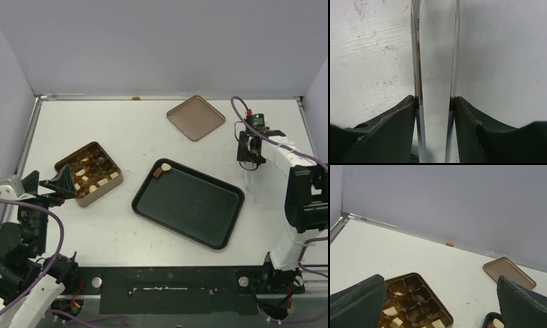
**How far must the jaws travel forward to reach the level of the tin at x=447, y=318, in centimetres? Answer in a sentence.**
The fingertips would draw even with the tin at x=447, y=318 after a forward move of 9.3 cm.

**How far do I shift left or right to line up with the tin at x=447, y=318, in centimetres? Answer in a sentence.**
To be in line with the tin at x=447, y=318, the fingertips should slide 0.7 cm right.

